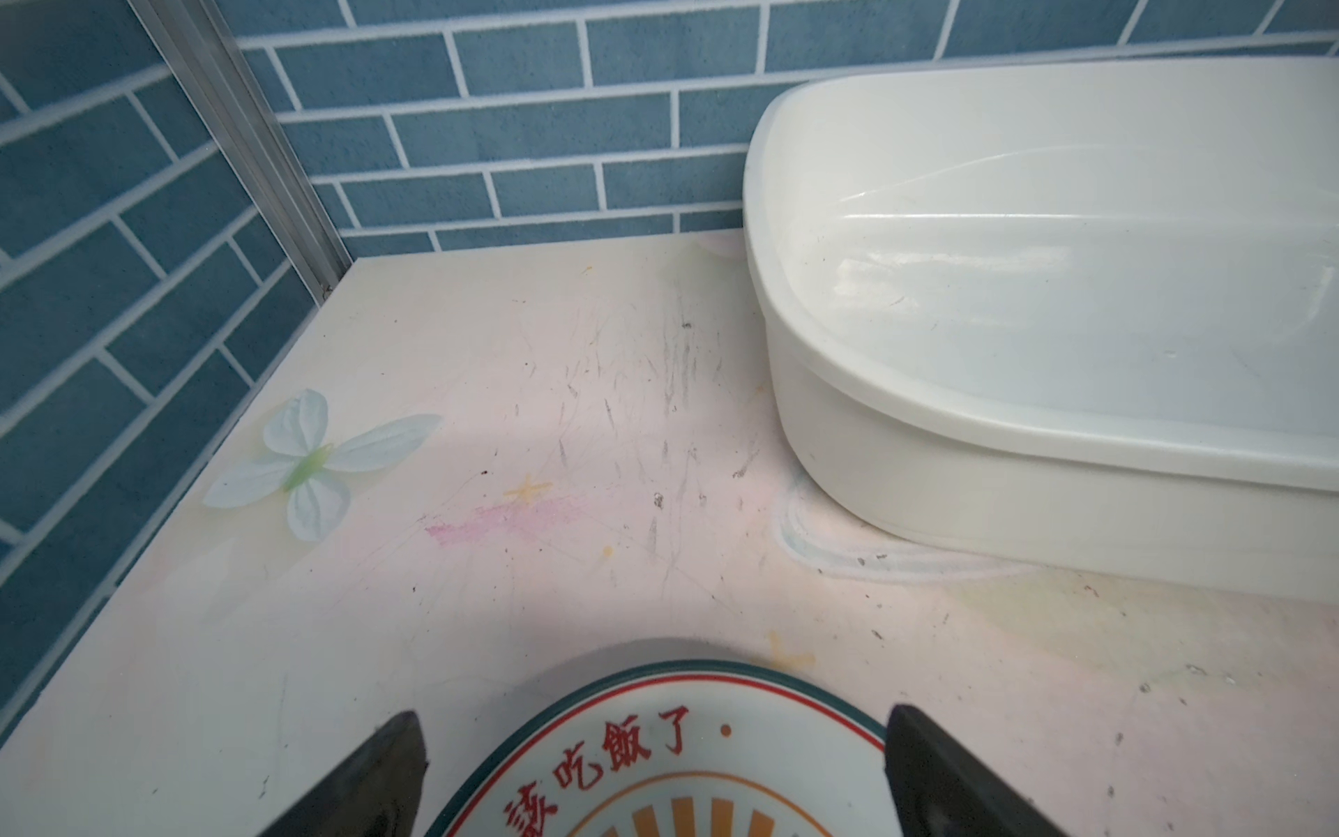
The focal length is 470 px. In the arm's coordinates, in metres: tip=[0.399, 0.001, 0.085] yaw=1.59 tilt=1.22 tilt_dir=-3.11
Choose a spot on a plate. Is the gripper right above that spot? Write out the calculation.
Plate: pixel (694, 748)
Going straight down, the gripper lands at: (657, 796)
Error right in the picture ≈ 0.012 m
Error up in the picture ≈ 0.012 m
Picture right, in the arm's axes = (cos(yaw), sin(yaw)) = (cos(1.59), sin(1.59)) = (-0.019, 1.000)
Picture up, in the arm's axes = (-sin(yaw), cos(yaw)) = (-1.000, -0.019)
Move = error right × picture right + error up × picture up = 0.012 × (-0.019, 1.000) + 0.012 × (-1.000, -0.019) = (-0.012, 0.012) m
New position = tip + move = (0.399, 0.001) + (-0.012, 0.012) = (0.387, 0.013) m
Distance to move = √((-0.012)² + 0.012²) = 0.017 m
Lined up (within 0.02 m)? 0.017 < 0.02, so yes
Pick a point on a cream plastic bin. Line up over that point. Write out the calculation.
Cream plastic bin: pixel (1043, 251)
Going straight down, the gripper lands at: (657, 796)
Error right in the picture ≈ 0.269 m
Error up in the picture ≈ 0.282 m
Picture right, in the arm's axes = (cos(yaw), sin(yaw)) = (cos(1.59), sin(1.59)) = (-0.019, 1.000)
Picture up, in the arm's axes = (-sin(yaw), cos(yaw)) = (-1.000, -0.019)
Move = error right × picture right + error up × picture up = 0.269 × (-0.019, 1.000) + 0.282 × (-1.000, -0.019) = (-0.287, 0.264) m
New position = tip + move = (0.399, 0.001) + (-0.287, 0.264) = (0.112, 0.265) m
Distance to move = √((-0.287)² + 0.264²) = 0.390 m
Lined up before the move (within 0.02 m)? 0.390 ≥ 0.02, so no
